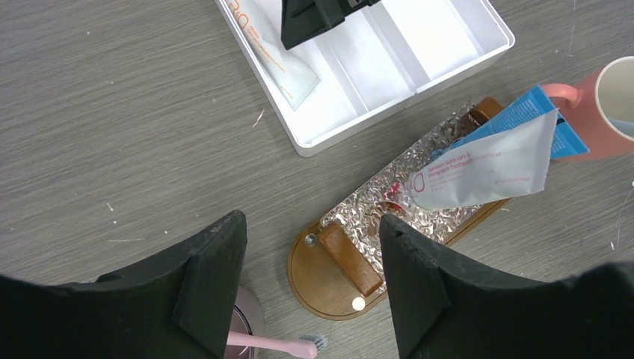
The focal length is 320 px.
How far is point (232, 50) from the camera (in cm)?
38.4
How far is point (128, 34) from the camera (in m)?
0.382
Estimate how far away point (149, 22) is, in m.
0.386
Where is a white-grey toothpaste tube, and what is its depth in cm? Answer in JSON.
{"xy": [294, 76], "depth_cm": 34.8}
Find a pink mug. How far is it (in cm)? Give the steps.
Pixel: (595, 102)
Edge pixels: (589, 76), (609, 156)
Size in the image = sqrt((609 - 589)^2 + (156 - 76)^2) = 82 px
Actual size: about 7.6 cm
Depth = focal length * actual size / size in the image = 320 * 7.6 / 82 = 29.7 cm
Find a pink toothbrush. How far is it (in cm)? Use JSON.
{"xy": [311, 342], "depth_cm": 19.9}
